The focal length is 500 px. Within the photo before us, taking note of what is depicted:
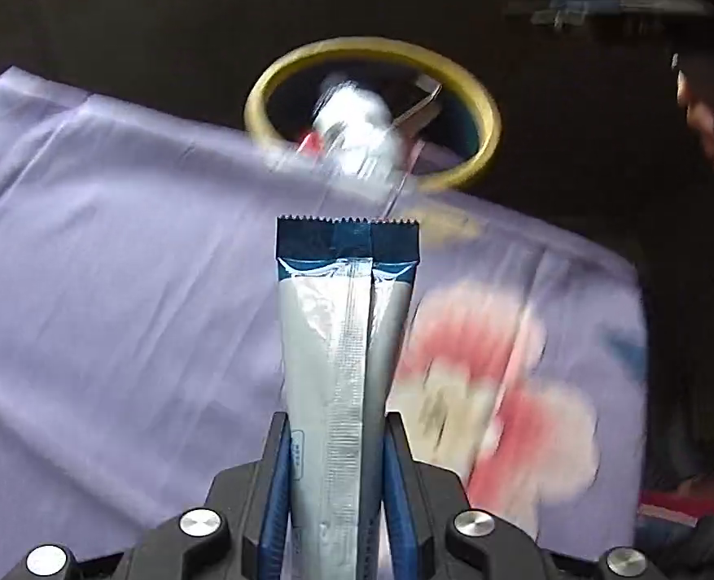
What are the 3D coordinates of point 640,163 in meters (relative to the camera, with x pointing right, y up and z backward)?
(0.668, 0.300, -1.019)

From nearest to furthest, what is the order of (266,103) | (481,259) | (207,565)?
(207,565) → (481,259) → (266,103)

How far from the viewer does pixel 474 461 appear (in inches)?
9.14

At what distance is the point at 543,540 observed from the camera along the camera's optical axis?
0.695 feet

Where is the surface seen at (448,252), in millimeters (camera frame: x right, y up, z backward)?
(55, 22, -295)

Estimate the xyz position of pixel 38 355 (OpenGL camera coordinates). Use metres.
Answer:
(-0.178, -0.036, -0.239)

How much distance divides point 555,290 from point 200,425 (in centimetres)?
21.6

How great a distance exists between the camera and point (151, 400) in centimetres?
23.4

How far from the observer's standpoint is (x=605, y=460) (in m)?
0.235

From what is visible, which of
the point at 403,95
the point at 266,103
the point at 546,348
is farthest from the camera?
the point at 403,95

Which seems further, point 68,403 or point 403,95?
point 403,95

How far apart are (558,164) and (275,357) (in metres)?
0.964

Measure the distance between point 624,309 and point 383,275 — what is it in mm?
237

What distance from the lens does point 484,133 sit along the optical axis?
44.2 centimetres

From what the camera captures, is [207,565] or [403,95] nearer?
[207,565]

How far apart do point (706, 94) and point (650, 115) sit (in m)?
0.856

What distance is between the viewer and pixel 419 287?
283 mm

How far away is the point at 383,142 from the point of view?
16.20 inches

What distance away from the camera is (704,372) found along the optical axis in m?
1.003

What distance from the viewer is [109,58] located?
71.3 centimetres

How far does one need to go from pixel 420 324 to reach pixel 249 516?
0.645 feet

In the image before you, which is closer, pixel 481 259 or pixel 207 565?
pixel 207 565
